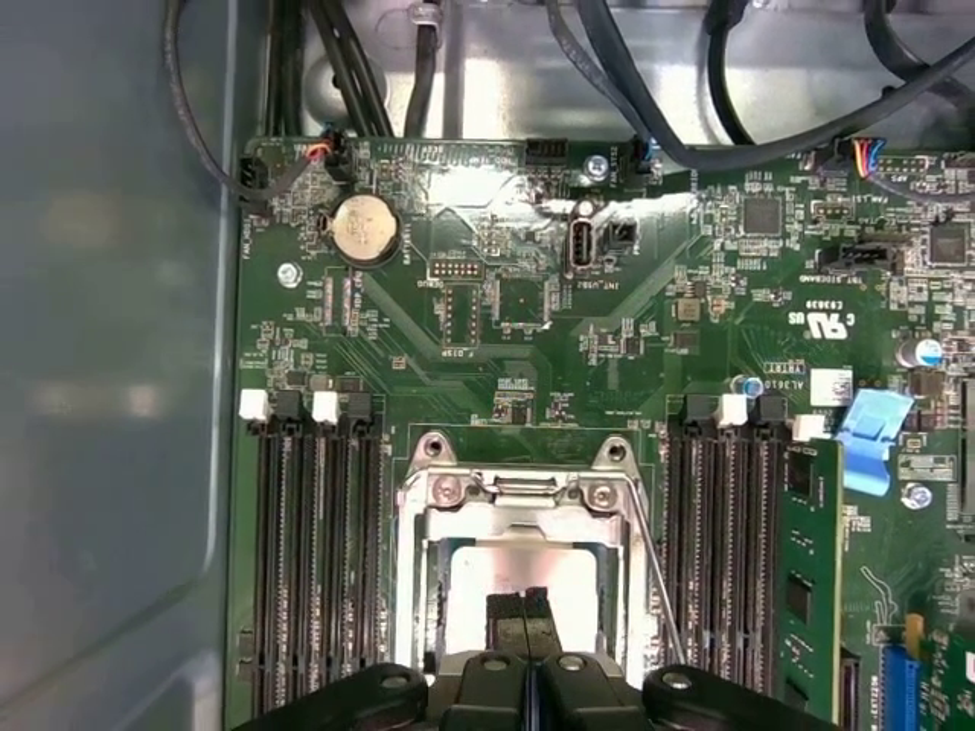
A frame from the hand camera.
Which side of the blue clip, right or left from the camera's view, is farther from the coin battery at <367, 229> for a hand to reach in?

right

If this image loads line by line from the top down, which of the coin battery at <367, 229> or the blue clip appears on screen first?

the coin battery

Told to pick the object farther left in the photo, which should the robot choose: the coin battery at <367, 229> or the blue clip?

the coin battery

